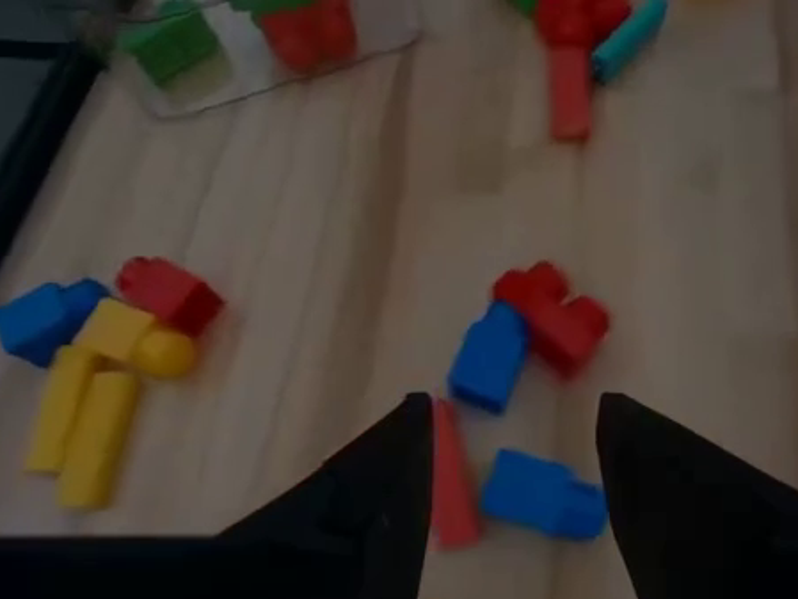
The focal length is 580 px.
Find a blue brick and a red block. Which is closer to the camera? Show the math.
Blue brick: pixel (493, 349), depth ≈ 30.7 cm
Red block: pixel (157, 285), depth ≈ 34.0 cm
Comparison: 30.7 < 34.0
Answer: blue brick
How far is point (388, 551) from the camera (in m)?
0.069
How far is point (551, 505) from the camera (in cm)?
27.3
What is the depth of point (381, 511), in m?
0.065
